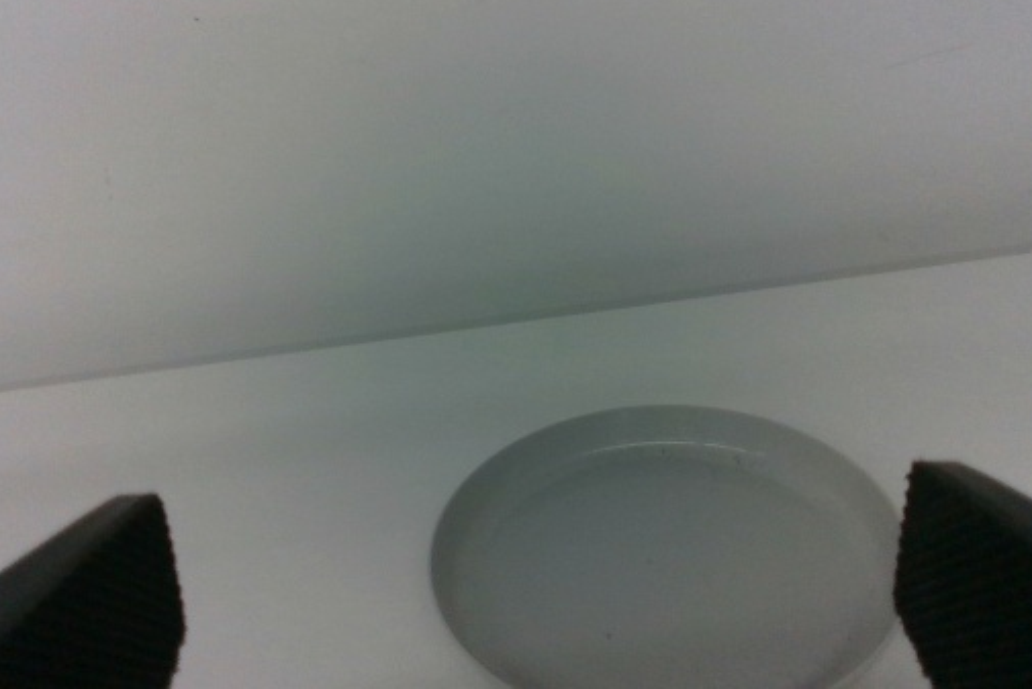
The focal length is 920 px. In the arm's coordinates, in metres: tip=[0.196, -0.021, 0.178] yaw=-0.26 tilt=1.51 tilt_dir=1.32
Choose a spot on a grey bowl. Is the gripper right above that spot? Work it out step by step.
Grey bowl: pixel (659, 546)
Where the gripper would land: below the picture
Error right in the picture ~ 0.042 m
Error up in the picture ~ 0.235 m
Picture right, in the arm's axes = (cos(yaw), sin(yaw)) = (cos(-0.26), sin(-0.26)) = (0.966, -0.257)
Picture up, in the arm's axes = (-sin(yaw), cos(yaw)) = (0.257, 0.966)
Move = error right * picture right + error up * picture up = 0.042 * (0.966, -0.257) + 0.235 * (0.257, 0.966) = (0.101, 0.216) m
Goal = tip + move = (0.196, -0.021) + (0.101, 0.216) = (0.297, 0.195) m
Distance to move = sqrt(0.101**2 + 0.216**2) = 0.238 m
Lined up (within 0.02 m)? 0.238 >= 0.02, so no
